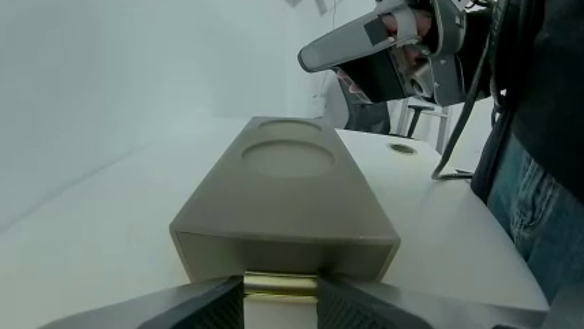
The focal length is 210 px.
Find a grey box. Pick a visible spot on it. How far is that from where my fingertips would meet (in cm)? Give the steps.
Where the fingertips would meet: pixel (293, 271), depth ~ 11.0 cm
Grey box: pixel (285, 199), depth ~ 13.3 cm
Ahead = object depth - fingertip depth = 13.3 - 11.0 = 2.3 cm
Right of the fingertips ~ -0.3 cm
Down from the fingertips ~ -3.8 cm
Straight-line distance = sqrt(ahead**2 + right**2 + down**2) = sqrt(2.3**2 + (-0.3)**2 + (-3.8)**2) = 4.5 cm
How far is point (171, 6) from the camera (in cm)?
35.1
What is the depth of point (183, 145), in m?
0.406
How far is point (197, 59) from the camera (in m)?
0.485
